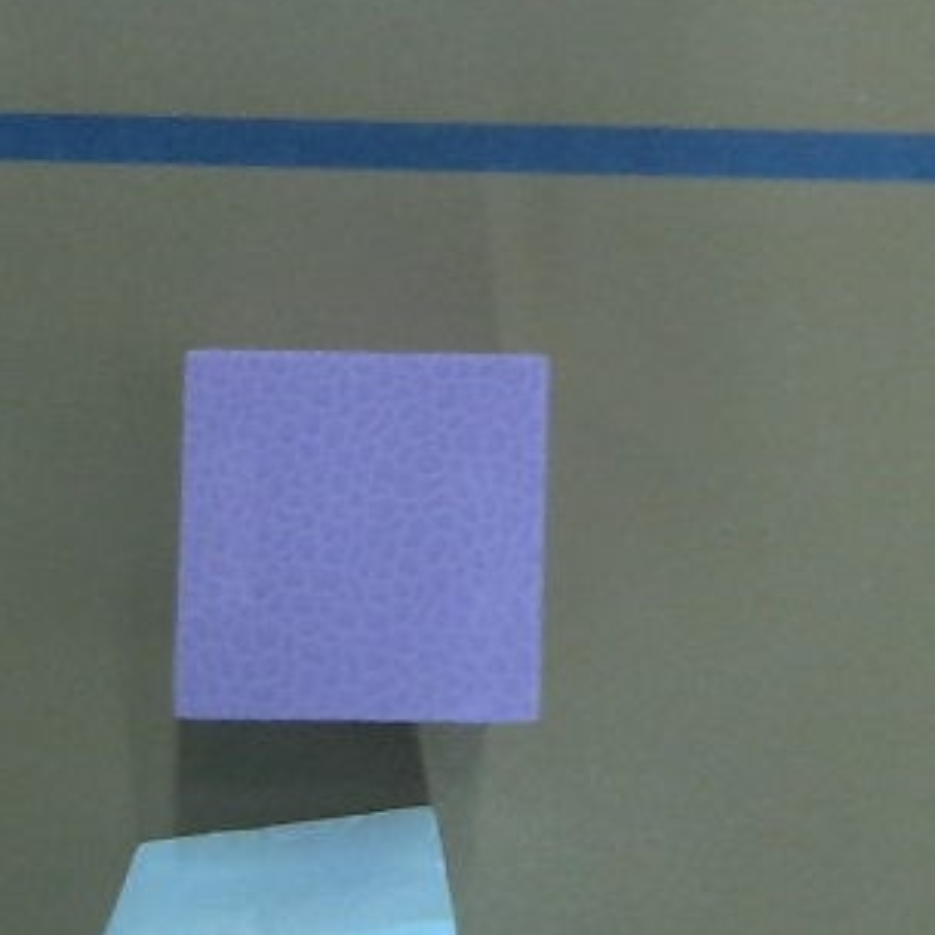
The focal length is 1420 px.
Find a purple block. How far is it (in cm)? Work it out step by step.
Position in the image: (364, 490)
Endpoints: (358, 717), (364, 354)
Size in pixels = √((364 - 358)² + (717 - 354)²) = 363 px
True size ≈ 6.0 cm
Distance from the camera = focal length × true size / size in pixels = 1420 × 6.0 / 363 = 23.5 cm
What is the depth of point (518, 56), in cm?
29.5
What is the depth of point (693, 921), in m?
0.296
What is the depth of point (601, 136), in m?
0.295
